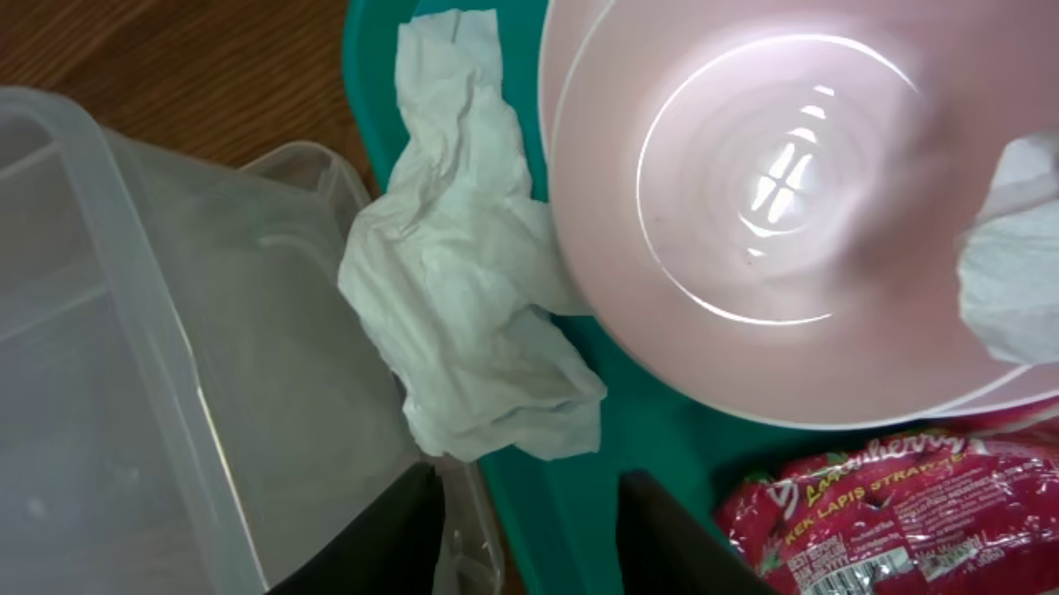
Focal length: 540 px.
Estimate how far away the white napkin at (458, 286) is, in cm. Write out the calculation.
Physical size ≈ 12.3 cm
Edges: (395, 80), (507, 443)
Size in pixels = √((507 − 395)² + (443 − 80)²) = 380 px
Distance from the camera = focal length × physical size / size in pixels = 540 × 12.3 / 380 = 17.5 cm
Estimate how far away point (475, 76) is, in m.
0.177
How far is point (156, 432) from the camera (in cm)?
24.0
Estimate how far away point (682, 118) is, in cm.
16.5
